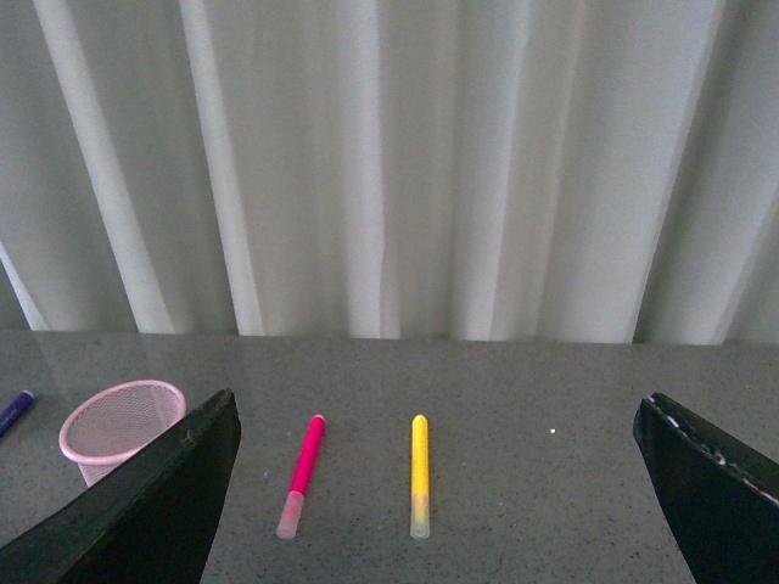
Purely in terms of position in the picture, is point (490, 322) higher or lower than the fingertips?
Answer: Point (490, 322) is higher in the picture.
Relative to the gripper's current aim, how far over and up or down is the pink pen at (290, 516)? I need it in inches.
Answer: 3.7in left and 11.6in down, then it's aligned.
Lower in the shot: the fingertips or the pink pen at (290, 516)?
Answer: The pink pen at (290, 516) is lower in the shot.
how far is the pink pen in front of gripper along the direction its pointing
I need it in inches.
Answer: Looks like 7.3in.
